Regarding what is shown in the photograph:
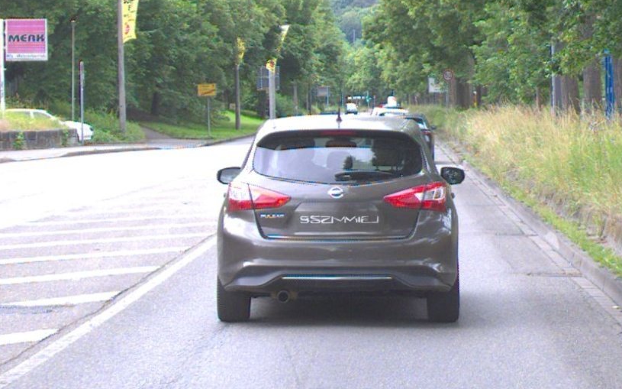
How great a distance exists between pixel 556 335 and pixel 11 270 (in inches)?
314

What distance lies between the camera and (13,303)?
20.7 meters

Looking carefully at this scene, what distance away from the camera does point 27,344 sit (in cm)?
1673

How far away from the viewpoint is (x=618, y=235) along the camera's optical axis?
94.2 ft

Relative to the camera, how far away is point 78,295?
70.4 ft

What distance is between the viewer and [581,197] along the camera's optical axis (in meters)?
36.9

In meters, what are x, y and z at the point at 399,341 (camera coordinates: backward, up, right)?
(-17.38, -0.97, 0.59)

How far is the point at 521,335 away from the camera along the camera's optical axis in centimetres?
1823

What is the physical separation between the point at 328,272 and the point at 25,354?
102 inches

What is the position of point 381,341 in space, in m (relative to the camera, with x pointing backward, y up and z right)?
(-17.36, -0.97, 0.47)

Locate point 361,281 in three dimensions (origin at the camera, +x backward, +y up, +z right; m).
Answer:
(-17.89, -0.59, 0.35)

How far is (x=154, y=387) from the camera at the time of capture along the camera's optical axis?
1444 centimetres

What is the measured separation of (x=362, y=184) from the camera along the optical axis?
18.0m

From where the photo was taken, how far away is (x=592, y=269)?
25.9m

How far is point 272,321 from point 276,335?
117 centimetres

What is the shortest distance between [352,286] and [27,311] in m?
3.13
